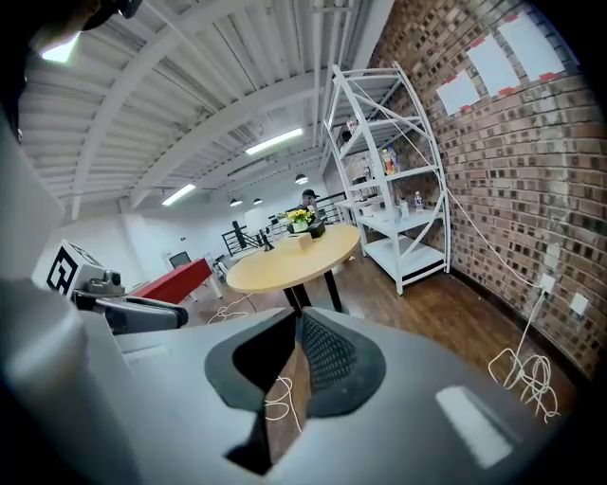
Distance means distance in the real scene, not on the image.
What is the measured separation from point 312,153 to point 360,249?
387.3cm

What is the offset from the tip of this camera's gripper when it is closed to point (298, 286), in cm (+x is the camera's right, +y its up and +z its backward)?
(-0.6, -22.3, -72.0)

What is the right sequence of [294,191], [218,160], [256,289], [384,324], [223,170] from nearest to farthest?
1. [256,289]
2. [384,324]
3. [218,160]
4. [223,170]
5. [294,191]

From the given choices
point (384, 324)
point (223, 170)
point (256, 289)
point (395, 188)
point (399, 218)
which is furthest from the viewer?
point (223, 170)

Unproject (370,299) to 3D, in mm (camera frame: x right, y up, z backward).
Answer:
(642, -550, -1186)

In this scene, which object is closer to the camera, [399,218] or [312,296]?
[399,218]

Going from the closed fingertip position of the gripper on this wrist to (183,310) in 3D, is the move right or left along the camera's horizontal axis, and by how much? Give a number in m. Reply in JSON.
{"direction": "left", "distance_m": 0.147}

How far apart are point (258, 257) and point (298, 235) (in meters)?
0.376

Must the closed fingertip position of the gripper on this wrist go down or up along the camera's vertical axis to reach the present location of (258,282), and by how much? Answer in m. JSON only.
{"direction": "down", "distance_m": 0.146}

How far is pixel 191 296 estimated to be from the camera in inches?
99.20

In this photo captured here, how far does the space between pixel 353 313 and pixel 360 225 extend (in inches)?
46.62

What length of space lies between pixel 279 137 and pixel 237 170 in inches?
80.42

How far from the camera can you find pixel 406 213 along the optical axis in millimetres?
1026

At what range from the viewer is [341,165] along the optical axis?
1.676 m

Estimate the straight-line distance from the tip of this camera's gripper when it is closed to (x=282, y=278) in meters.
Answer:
0.515

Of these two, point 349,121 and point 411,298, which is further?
point 349,121

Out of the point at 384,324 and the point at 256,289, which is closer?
the point at 256,289

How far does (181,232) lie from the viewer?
4.114 meters

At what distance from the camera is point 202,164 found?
3010 mm

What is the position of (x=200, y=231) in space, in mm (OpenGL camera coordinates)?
(-3867, 332, -4895)

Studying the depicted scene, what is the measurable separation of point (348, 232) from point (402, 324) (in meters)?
0.784

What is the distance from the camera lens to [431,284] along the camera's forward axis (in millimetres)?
996

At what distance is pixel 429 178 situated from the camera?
98.0cm

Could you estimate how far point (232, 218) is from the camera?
527.5 centimetres

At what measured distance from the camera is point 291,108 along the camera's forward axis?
218.6 centimetres

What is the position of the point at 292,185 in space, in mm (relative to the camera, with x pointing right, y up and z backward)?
(-284, 1975, -4936)

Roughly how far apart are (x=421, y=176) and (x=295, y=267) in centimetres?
145.8
